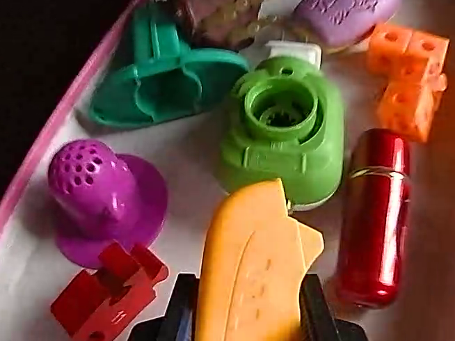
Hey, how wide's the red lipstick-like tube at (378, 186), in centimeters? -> Roughly 2.5 centimeters.
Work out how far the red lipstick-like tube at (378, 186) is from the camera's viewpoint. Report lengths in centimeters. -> 15.7 centimeters or so.
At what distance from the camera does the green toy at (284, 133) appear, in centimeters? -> The camera is 15.1 centimeters from the green toy at (284, 133).
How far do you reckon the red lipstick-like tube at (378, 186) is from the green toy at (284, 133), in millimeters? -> About 41 millimeters, straight-line.
